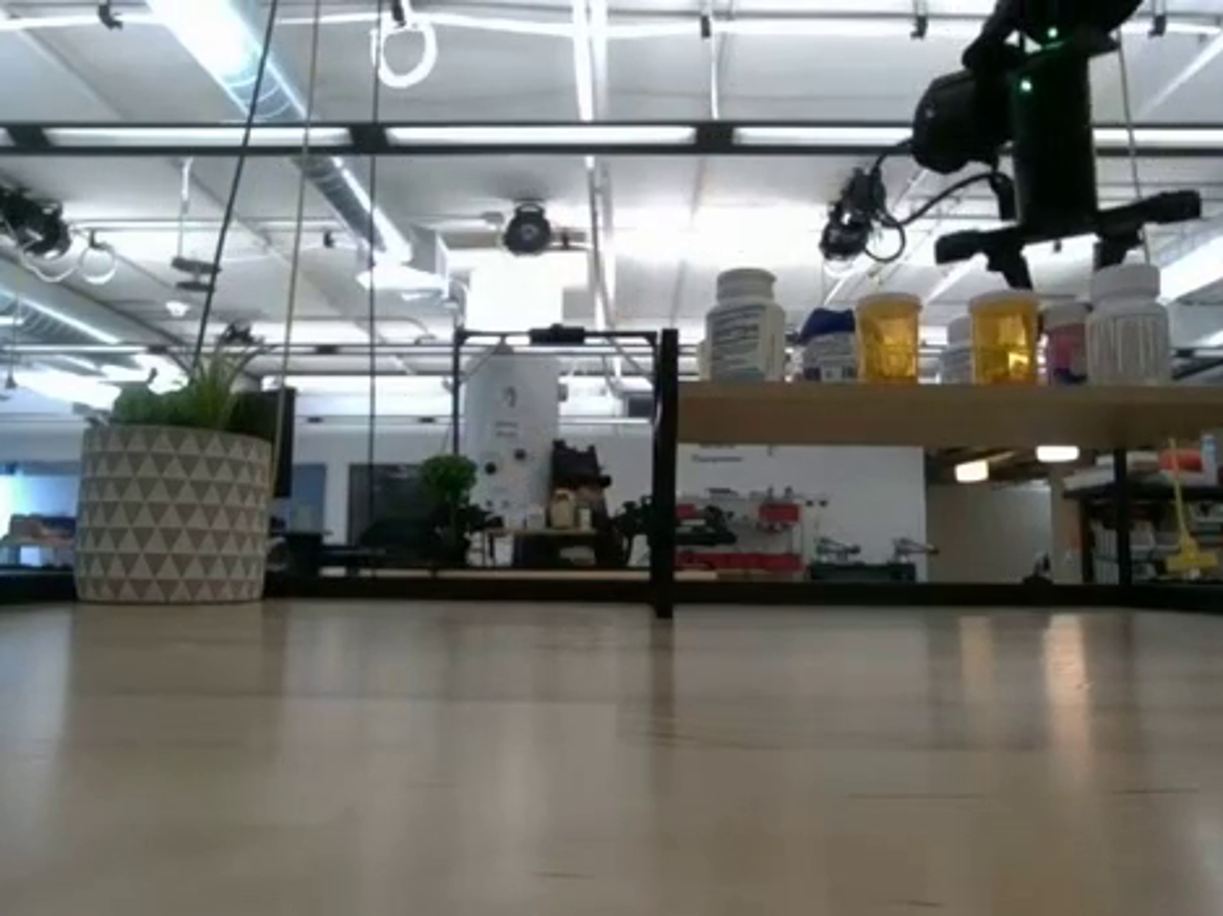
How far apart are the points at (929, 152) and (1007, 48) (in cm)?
9.4
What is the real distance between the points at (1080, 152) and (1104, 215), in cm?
5.5
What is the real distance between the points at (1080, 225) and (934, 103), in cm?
15.6
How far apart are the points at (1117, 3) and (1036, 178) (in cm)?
12.5
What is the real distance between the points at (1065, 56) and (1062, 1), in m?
0.04
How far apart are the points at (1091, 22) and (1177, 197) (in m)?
0.14
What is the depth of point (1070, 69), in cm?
61.1
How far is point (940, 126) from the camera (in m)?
0.69
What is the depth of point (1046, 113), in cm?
62.2
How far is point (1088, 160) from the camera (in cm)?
62.9
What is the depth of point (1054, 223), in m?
0.66
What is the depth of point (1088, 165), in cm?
62.9
